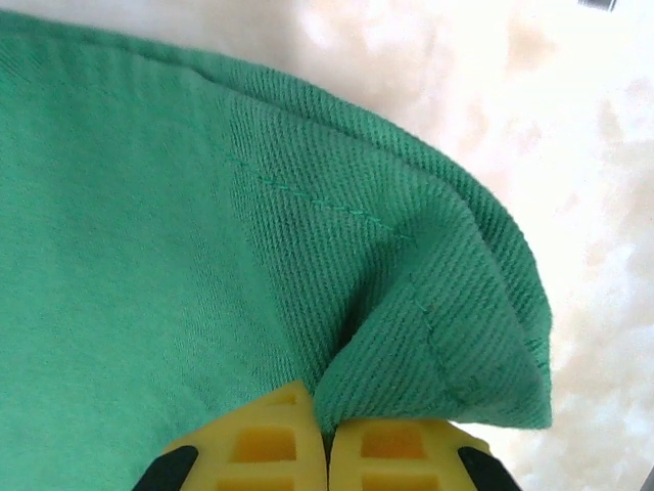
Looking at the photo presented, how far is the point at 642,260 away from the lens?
0.393 ft

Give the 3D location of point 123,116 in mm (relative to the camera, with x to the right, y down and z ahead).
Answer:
(-59, -38, 115)

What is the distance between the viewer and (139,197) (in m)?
0.123

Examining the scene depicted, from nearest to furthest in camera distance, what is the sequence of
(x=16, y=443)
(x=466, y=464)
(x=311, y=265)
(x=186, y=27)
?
(x=466, y=464), (x=311, y=265), (x=186, y=27), (x=16, y=443)

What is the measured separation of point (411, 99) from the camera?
11.5cm

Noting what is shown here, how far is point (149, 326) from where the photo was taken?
13.5cm

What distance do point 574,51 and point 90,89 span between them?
0.135 meters

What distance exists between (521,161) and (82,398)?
0.561 ft

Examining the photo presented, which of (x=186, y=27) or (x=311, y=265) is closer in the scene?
(x=311, y=265)

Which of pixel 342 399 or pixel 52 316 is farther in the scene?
pixel 52 316

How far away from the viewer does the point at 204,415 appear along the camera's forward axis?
13.7cm

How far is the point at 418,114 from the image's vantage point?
0.116 m

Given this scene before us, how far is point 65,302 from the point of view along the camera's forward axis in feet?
0.445

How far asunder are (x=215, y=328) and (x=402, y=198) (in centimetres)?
7.6

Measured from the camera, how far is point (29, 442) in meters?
0.155

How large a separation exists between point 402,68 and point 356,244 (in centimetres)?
5.7

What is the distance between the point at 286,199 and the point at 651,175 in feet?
0.342

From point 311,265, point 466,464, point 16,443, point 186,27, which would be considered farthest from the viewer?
point 16,443

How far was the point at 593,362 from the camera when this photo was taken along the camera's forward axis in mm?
130

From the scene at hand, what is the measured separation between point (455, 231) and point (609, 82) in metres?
0.072

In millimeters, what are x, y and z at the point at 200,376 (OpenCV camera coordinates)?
(-42, 43, 135)

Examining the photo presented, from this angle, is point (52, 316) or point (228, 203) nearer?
point (228, 203)

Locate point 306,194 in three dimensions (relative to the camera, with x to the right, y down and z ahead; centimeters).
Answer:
(-0.5, -1.3, 9.4)
